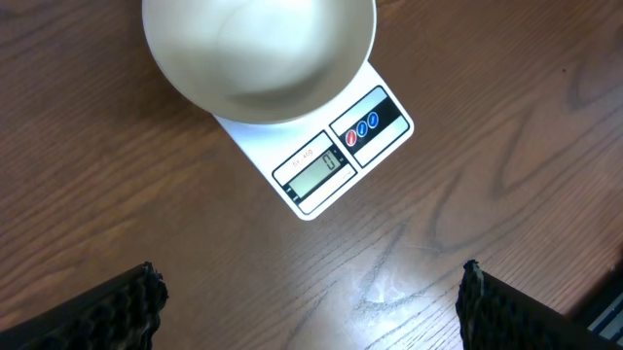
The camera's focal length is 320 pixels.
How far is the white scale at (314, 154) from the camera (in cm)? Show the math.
Real size ≈ 15.1 cm
Edge pixels: (261, 171), (377, 74)
Apparent size = √((377 - 261)² + (171 - 74)²) = 151 px
Distance from the camera = focal length × real size / apparent size = 320 × 15.1 / 151 = 32.0 cm
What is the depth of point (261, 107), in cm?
27.3
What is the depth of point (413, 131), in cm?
33.9
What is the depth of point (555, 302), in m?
0.345
